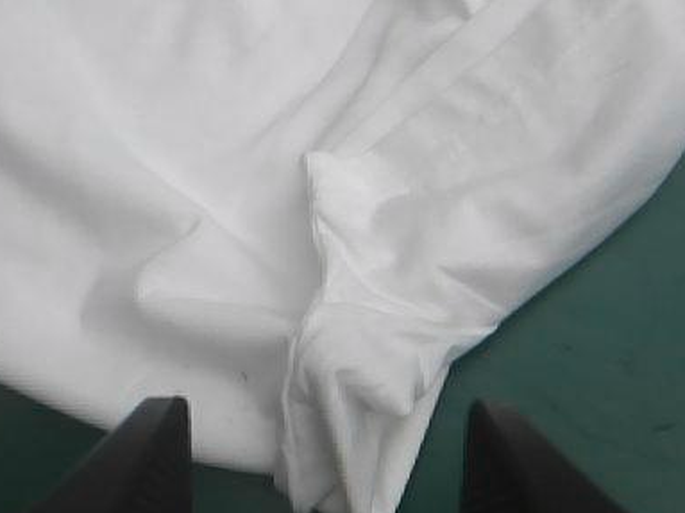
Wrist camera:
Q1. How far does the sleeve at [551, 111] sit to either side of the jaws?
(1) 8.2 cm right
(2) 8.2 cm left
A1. (1)

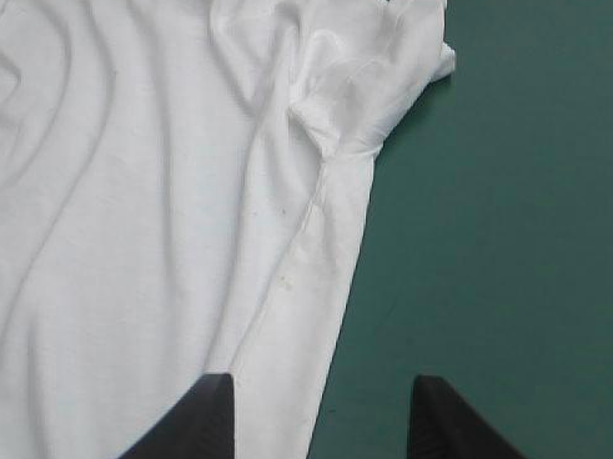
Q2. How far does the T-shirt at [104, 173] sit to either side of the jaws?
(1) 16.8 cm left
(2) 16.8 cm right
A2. (1)

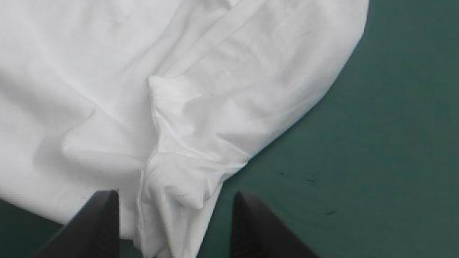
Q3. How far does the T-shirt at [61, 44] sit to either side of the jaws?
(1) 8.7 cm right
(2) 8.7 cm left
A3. (2)

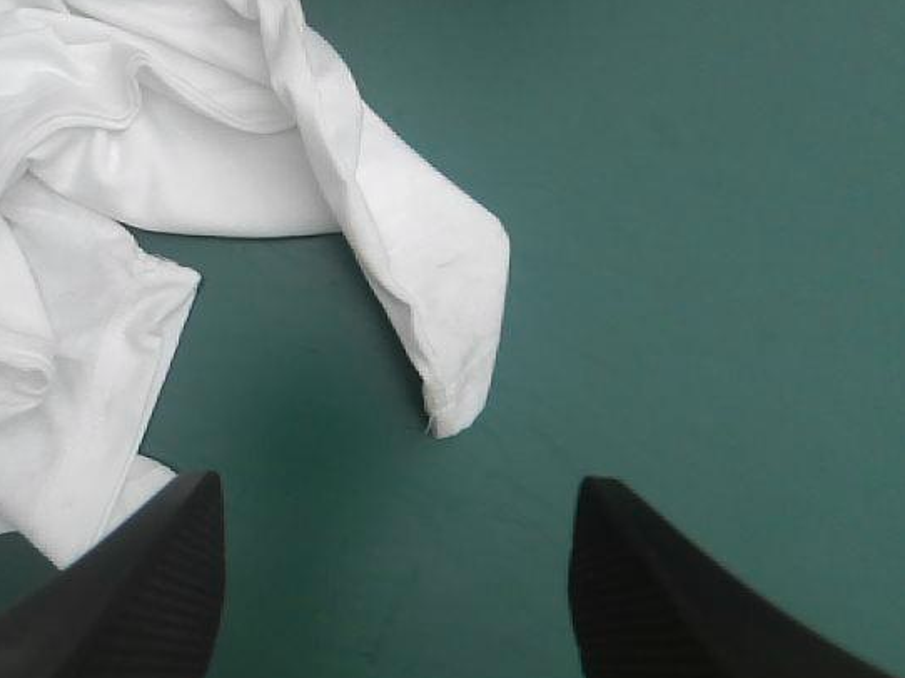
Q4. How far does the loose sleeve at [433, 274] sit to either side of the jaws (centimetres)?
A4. 1.4 cm right

